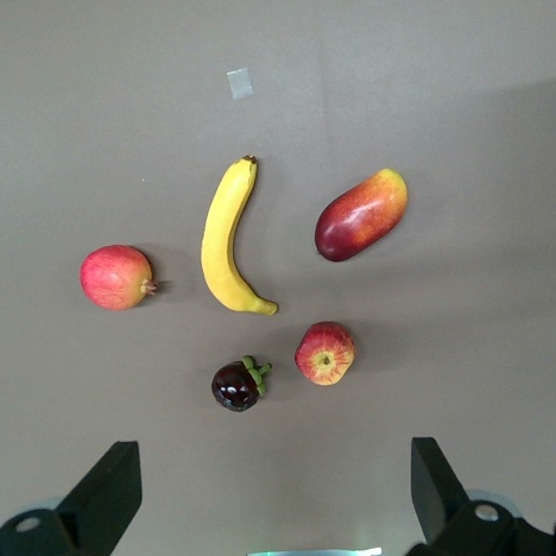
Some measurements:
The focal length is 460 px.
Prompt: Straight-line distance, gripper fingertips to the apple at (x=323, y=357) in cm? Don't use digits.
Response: Thirty-seven centimetres.

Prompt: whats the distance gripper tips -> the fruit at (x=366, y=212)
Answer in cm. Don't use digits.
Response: Thirty-six centimetres.

